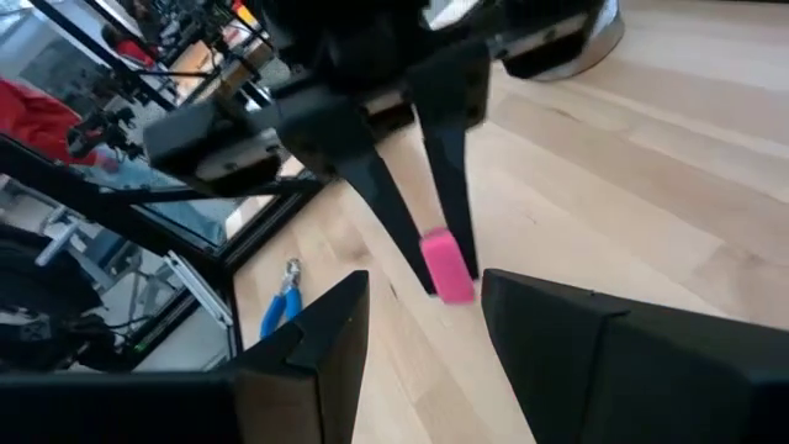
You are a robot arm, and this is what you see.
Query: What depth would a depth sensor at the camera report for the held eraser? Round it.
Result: About 14cm.
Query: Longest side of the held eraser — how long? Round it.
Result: About 3cm.
